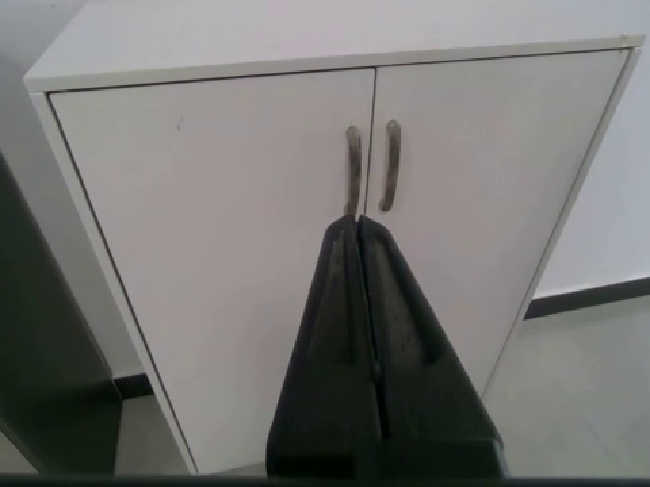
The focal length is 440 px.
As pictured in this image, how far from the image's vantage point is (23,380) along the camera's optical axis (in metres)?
0.553

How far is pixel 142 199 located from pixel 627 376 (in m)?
1.147

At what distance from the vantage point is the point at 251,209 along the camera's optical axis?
40.9 centimetres

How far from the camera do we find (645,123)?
2.526ft

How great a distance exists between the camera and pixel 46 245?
0.679 meters

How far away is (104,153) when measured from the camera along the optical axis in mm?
344

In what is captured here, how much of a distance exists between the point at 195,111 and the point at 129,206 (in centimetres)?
10.4

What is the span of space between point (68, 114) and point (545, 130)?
408mm

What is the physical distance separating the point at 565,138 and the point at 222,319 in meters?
0.400

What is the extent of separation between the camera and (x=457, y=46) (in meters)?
0.354

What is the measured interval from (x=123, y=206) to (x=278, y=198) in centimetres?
13.3

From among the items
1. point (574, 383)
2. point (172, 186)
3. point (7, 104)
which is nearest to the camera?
point (172, 186)

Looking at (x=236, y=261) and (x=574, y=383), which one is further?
(x=574, y=383)

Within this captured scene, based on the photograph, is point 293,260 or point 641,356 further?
point 641,356

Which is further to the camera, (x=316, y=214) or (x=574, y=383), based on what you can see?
(x=574, y=383)

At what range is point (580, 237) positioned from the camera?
0.992m

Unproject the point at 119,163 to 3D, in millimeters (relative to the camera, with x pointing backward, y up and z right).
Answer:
(-352, 64, -164)

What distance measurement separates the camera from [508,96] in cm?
39.2

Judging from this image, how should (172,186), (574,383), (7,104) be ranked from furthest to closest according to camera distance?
(574,383), (7,104), (172,186)

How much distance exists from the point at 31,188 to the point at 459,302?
619 mm

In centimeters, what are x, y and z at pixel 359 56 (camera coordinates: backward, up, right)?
(-34.0, 14.3, 2.6)

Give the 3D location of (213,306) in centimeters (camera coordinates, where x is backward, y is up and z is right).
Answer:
(-47.5, -6.8, -12.1)

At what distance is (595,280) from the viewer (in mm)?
1165
